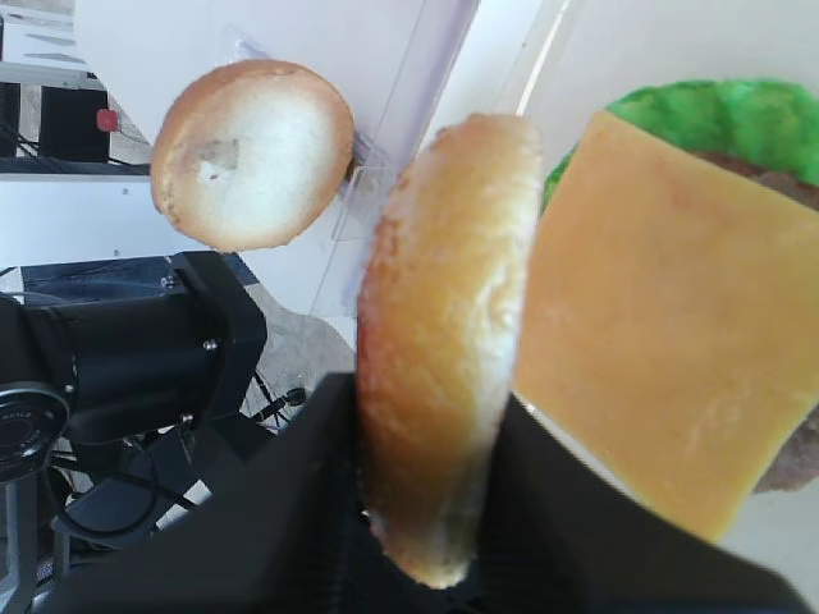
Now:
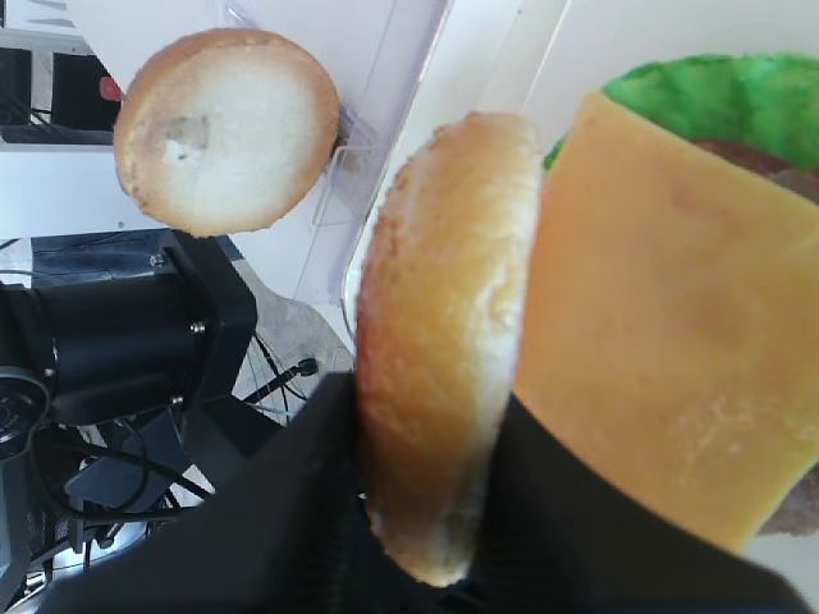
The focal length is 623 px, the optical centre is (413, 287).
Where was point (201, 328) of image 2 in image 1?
[213, 345]
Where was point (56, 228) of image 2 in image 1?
[52, 258]
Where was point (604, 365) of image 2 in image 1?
[615, 348]
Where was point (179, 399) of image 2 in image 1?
[189, 417]
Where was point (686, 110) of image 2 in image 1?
[678, 128]
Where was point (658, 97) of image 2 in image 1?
[653, 116]
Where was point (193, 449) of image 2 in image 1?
[201, 467]
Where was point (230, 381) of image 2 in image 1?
[239, 399]
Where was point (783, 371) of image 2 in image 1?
[771, 343]
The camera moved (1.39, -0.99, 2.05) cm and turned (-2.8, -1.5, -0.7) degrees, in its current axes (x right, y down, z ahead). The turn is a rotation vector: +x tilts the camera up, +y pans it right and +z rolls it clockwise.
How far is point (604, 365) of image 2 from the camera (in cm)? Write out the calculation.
Match in image 1: (615, 348)
Lens distortion: small
Corrected for the turn = (615, 348) rotated by (2.8, 1.5, 0.7) degrees = (632, 320)
Disparity in y = 320 - 365 = -45 px
Pixels from centre = 320 - 287 = 33 px
Depth = (focal length * move down - pixels from centre * move ahead) / disparity = (623 * (-0.99) - 33 * 2.05) / (-45) = (-616.77 - 67.65) / (-45) = -684.42 / (-45) = 15.2 cm
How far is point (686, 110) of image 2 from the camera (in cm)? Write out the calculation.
Match in image 1: (678, 128)
Lens distortion: small
Corrected for the turn = (678, 128) rotated by (2.8, 1.5, 0.7) degrees = (703, 97)
Disparity in x = 703 - 686 = 17 px
Pixels from centre = 703 - 413 = 290 px
Depth = (focal length * move right - pixels from centre * move ahead) / disparity = (623 * 1.39 - 290 * 2.05) / 17 = (865.97 - 594.5) / 17 = 271.47 / 17 = 16.0 cm
